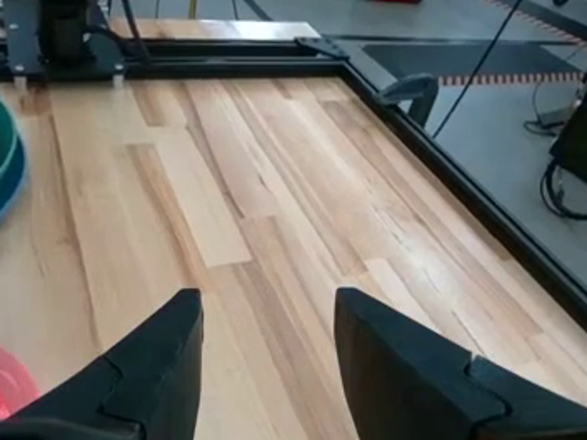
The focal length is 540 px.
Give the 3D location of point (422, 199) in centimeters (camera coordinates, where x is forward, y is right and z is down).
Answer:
(57.6, 13.1, -2.2)

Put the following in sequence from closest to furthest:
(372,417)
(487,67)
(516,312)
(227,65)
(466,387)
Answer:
(466,387)
(372,417)
(516,312)
(227,65)
(487,67)

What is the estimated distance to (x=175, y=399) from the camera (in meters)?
0.072

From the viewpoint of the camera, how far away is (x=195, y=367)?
89 millimetres

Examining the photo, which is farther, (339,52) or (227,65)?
(339,52)

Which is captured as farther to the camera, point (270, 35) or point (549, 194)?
point (549, 194)

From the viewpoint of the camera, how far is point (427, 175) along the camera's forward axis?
24.14 inches

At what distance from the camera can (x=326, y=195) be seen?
1.777 feet

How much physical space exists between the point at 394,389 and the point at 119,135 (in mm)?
504

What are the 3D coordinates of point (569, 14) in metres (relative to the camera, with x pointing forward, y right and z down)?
(4.235, 2.021, -1.525)

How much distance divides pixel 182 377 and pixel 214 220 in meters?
0.402

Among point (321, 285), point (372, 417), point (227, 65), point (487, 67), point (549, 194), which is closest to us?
point (372, 417)

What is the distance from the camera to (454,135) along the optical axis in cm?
248.4

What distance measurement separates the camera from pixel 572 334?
47.7 cm

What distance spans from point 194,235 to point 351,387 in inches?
14.43

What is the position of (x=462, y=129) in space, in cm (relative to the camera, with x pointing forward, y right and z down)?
(255.7, 75.8, -41.3)

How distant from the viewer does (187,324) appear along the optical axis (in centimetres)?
8.5

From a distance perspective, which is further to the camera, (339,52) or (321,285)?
(339,52)

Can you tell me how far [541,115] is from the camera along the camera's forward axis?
2.852 m

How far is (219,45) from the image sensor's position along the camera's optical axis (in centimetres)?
71.7

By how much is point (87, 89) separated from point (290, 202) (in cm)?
27.2

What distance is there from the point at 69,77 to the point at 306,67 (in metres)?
0.309

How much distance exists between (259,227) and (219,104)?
0.693ft
